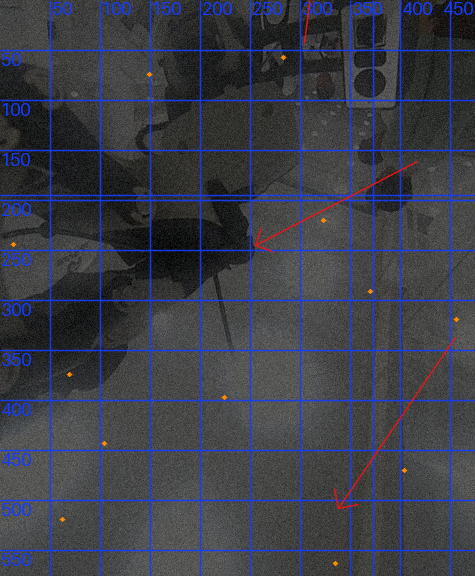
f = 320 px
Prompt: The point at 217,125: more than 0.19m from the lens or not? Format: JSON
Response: {"answer": false}

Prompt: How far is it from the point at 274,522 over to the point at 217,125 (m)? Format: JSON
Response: {"answer_m": 3.95}

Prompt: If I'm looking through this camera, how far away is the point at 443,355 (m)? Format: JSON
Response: {"answer_m": 4.66}

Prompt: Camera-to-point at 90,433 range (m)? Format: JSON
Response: {"answer_m": 3.64}

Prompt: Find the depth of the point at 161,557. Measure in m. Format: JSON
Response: {"answer_m": 3.08}

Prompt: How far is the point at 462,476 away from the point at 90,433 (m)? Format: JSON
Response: {"answer_m": 3.94}

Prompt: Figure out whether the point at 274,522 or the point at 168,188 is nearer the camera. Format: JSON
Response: {"answer": "point at 168,188"}

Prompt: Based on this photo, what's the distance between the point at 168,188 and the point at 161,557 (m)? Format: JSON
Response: {"answer_m": 3.89}

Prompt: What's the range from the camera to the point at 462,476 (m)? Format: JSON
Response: {"answer_m": 3.68}

